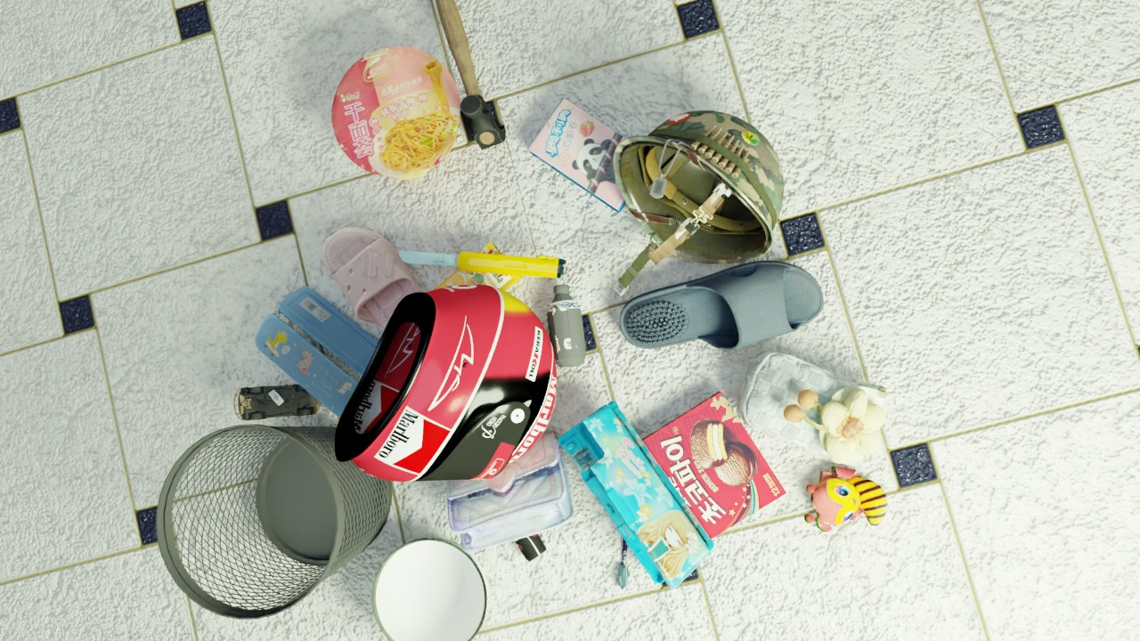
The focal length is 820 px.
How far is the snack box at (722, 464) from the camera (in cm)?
107.0
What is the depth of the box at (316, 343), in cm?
112.5
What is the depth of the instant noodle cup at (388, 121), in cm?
113.1
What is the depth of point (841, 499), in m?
1.02
